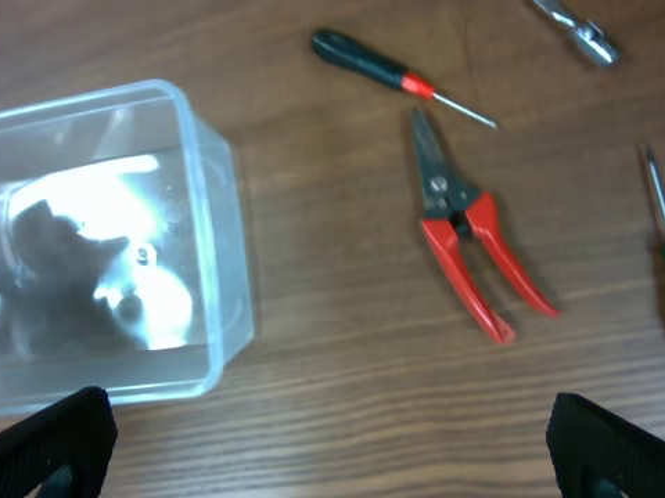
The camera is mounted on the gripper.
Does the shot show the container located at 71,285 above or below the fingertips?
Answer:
Above
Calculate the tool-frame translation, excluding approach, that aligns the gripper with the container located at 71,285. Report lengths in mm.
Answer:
Left 224 mm and down 118 mm
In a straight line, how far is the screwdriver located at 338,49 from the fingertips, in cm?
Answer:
29.0 cm
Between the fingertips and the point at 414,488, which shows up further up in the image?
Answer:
The fingertips
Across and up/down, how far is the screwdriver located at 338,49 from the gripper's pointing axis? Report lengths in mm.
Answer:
Right 4 mm and up 67 mm
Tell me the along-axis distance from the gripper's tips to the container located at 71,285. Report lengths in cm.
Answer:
26.3 cm
